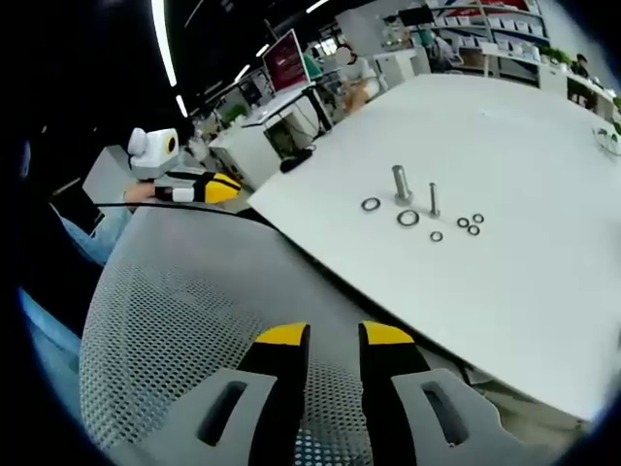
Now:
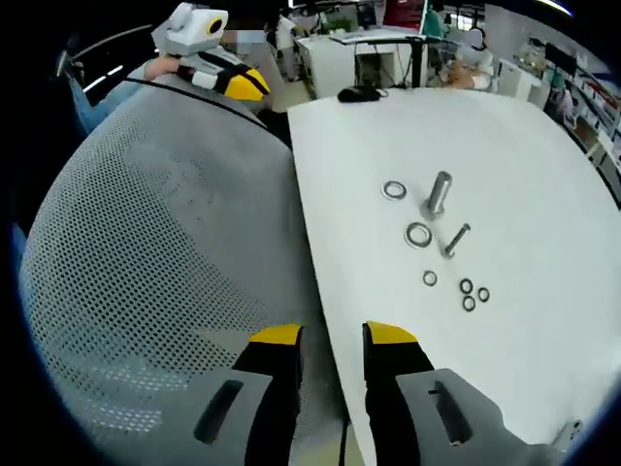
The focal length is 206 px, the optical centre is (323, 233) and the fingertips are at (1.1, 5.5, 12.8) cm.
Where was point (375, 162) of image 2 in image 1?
[343, 196]
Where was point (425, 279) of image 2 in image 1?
[433, 239]
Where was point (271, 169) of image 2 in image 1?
[271, 246]
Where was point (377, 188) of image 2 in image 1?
[358, 211]
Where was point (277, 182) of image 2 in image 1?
[281, 252]
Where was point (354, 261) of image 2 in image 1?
[378, 264]
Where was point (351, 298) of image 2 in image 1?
[392, 287]
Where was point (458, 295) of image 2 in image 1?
[462, 230]
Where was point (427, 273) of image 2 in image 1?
[432, 235]
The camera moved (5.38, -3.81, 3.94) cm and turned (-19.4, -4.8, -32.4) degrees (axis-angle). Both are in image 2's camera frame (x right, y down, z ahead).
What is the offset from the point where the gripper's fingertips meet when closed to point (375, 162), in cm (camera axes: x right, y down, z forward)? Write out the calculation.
Same point in image 1: (343, 196)
Lens distortion: too large to triangulate
Depth ≈ 31.4 cm
Right of the camera ≈ 8.5 cm
Down from the camera ≈ -11.5 cm
From the fingertips = (right, down, depth) - fingertips = (8.5, -11.5, 31.4) - (1.1, 5.5, 12.8) = (7.4, -17.0, 18.6) cm
If I closed now, would that point be between the fingertips? no
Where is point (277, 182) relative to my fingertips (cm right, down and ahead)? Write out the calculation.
Same point in image 1: (281, 252)
Lens distortion: small
With the camera's turn undone = (281, 252) rotated by (19.4, 4.8, 32.4) degrees = (313, 163)
Disparity in x = 313 - 277 = 36 px
Pixels from centre = 313 - 323 = -10 px
Depth = (focal length * move right - pixels from centre * move ahead) / disparity = (206 * 5.38 - (-10) * 3.94) / 36 = (1108.28 - (-39.4)) / 36 = 1147.68 / 36 = 31.9 cm
Right of the camera ≈ -7.6 cm
Down from the camera ≈ -8.3 cm
From the fingertips = (right, down, depth) - fingertips = (-7.6, -8.3, 31.9) - (1.1, 5.5, 12.8) = (-8.7, -13.8, 19.1) cm
If I closed now, would that point be between the fingertips? no
